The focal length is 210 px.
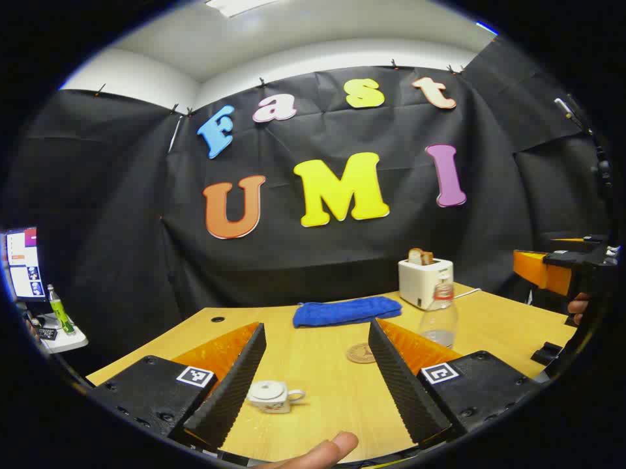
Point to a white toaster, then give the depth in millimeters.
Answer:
(425, 280), 510 millimeters

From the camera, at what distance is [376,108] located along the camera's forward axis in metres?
0.760

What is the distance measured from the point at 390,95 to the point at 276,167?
0.701 m

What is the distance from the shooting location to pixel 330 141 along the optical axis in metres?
0.787

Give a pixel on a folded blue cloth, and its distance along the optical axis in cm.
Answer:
(347, 311), 58.8 cm

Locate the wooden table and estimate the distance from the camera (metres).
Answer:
(321, 378), 0.306 metres

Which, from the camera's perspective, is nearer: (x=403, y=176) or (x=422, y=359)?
(x=422, y=359)

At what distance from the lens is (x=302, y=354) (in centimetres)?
40.8

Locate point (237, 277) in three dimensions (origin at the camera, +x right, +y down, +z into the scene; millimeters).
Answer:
(-306, 198, 790)

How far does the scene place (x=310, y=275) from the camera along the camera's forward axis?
0.752 metres

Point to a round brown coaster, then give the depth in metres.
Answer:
(362, 353), 0.377 metres

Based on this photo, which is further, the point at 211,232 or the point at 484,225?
the point at 211,232

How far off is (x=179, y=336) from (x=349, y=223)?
739mm

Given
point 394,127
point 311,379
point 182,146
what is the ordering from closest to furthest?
point 311,379, point 394,127, point 182,146

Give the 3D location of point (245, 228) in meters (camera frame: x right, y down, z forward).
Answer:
(-0.272, -0.026, 0.810)

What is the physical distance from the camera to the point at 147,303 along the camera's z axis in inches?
25.90

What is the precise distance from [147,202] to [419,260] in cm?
118.6

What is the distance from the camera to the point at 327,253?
75.1cm

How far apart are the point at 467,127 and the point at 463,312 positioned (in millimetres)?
877

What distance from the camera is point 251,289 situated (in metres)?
0.782

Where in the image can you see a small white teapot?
(272, 396)

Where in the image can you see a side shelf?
[57,326]

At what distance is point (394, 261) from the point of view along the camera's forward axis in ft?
2.376
